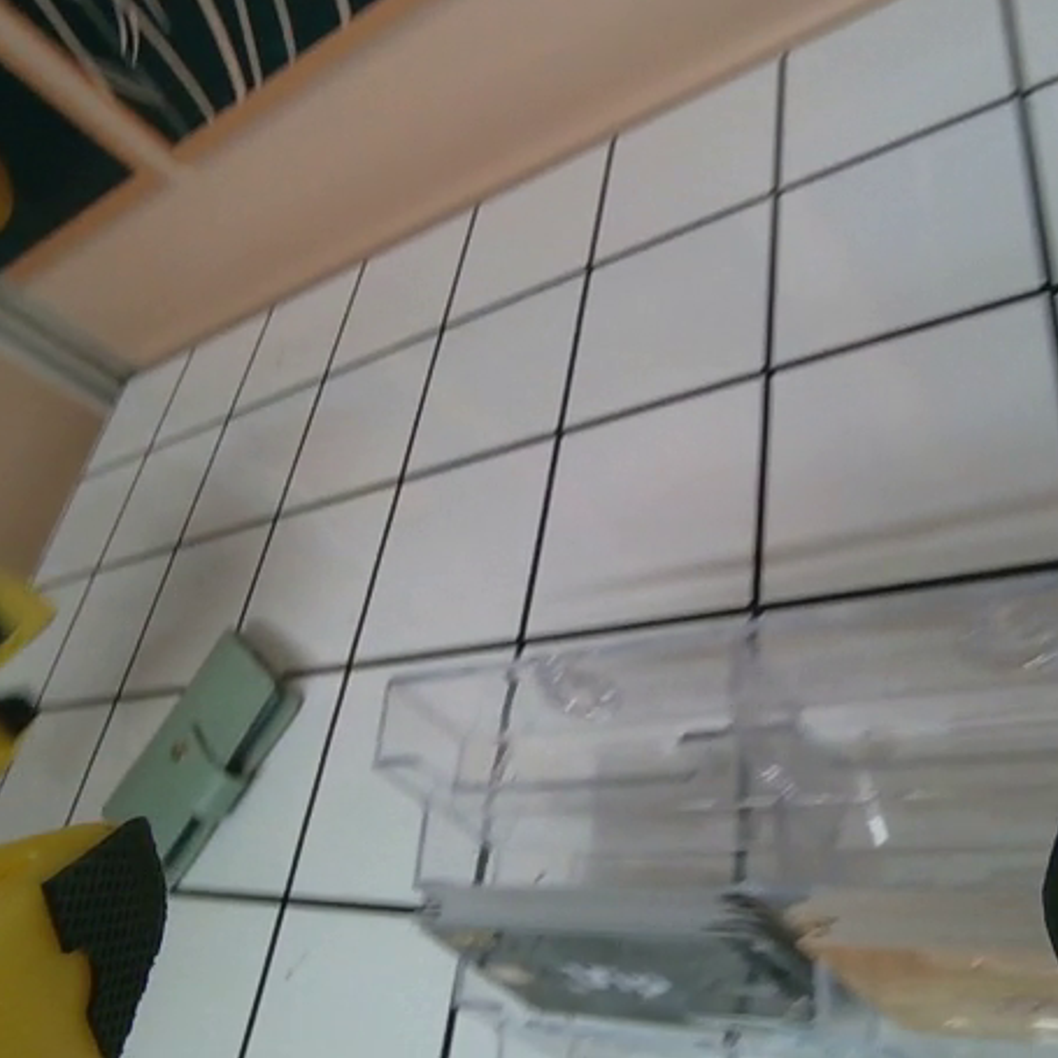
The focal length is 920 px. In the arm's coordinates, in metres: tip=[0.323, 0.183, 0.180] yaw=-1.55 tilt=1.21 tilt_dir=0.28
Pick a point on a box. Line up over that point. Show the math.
Box: at (768, 775)
Spot straight below the gripper: (965, 1034)
Gap right in the picture ≈ -0.050 m
Gap up in the picture ≈ 0.078 m
Picture right, in the arm's axes = (cos(yaw), sin(yaw)) = (cos(-1.55), sin(-1.55)) = (0.021, -1.000)
Picture up, in the arm's axes = (-sin(yaw), cos(yaw)) = (1.000, 0.021)
Move = gap right × picture right + gap up × picture up = -0.050 × (0.021, -1.000) + 0.078 × (1.000, 0.021) = (0.077, 0.052) m
Goal = tip + move = (0.323, 0.183) + (0.077, 0.052) = (0.400, 0.235) m
Length of the move = √(0.077² + 0.052²) = 0.093 m
Lined up before moving (within 0.02 m)? 0.093 ≥ 0.02, so no
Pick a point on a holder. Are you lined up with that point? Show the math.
Holder: at (222, 747)
Spot straight below the gripper: (965, 1034)
Gap right in the picture ≈ -0.296 m
Gap up in the picture ≈ 0.146 m
Picture right, in the arm's axes = (cos(yaw), sin(yaw)) = (cos(-1.55), sin(-1.55)) = (0.021, -1.000)
Picture up, in the arm's axes = (-sin(yaw), cos(yaw)) = (1.000, 0.021)
Move = gap right × picture right + gap up × picture up = -0.296 × (0.021, -1.000) + 0.146 × (1.000, 0.021) = (0.140, 0.299) m
Goal = tip + move = (0.323, 0.183) + (0.140, 0.299) = (0.463, 0.482) m
Length of the move = √(0.140² + 0.299²) = 0.330 m
Lined up (within 0.02 m)? 0.330 ≥ 0.02, so no
